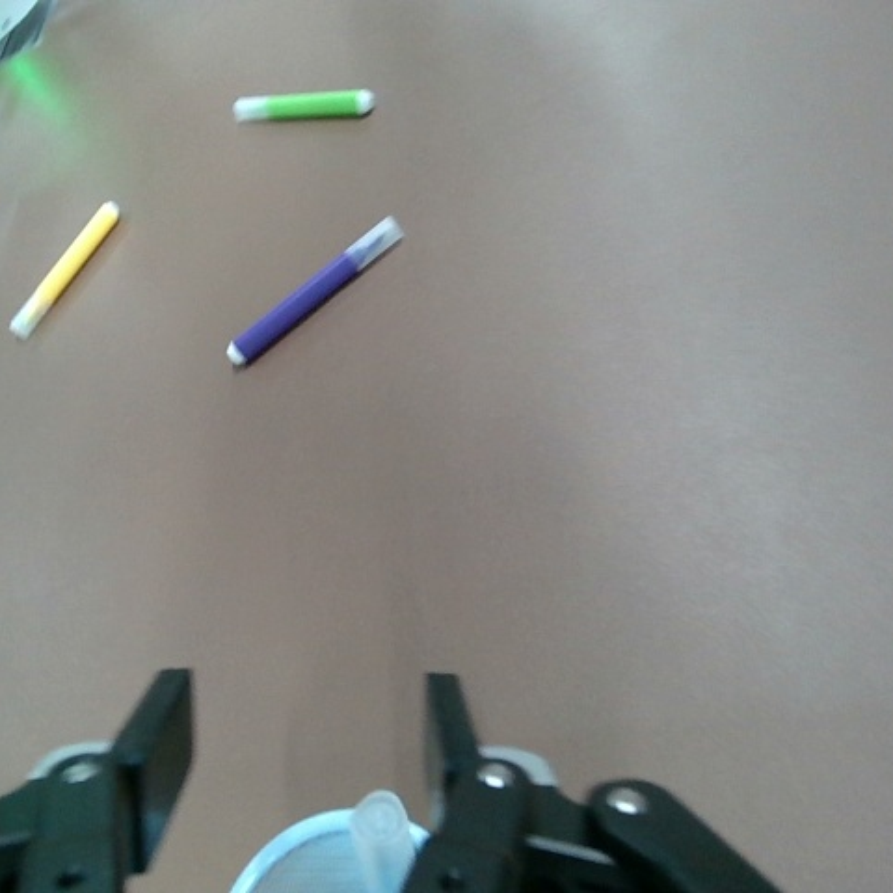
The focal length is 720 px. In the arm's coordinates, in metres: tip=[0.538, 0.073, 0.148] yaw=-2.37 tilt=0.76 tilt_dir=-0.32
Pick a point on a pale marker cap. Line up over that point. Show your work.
Pale marker cap: at (382, 819)
Going straight down, the gripper lands at: (485, 780)
Error right in the picture: about -0.007 m
Error up in the picture: about -0.018 m
Picture right, in the arm's axes = (cos(yaw), sin(yaw)) = (cos(-2.37), sin(-2.37)) = (-0.717, -0.697)
Picture up, in the arm's axes = (-sin(yaw), cos(yaw)) = (0.697, -0.717)
Move = error right * picture right + error up * picture up = -0.007 * (-0.717, -0.697) + (-0.018) * (0.697, -0.717) = (-0.008, 0.018) m
Goal = tip + move = (0.538, 0.073) + (-0.008, 0.018) = (0.530, 0.091) m
Distance to move = sqrt((-0.008)^2 + 0.018^2) = 0.01970 m
Lined up before moving (within 0.02 m)? 0.01970 < 0.02, so yes
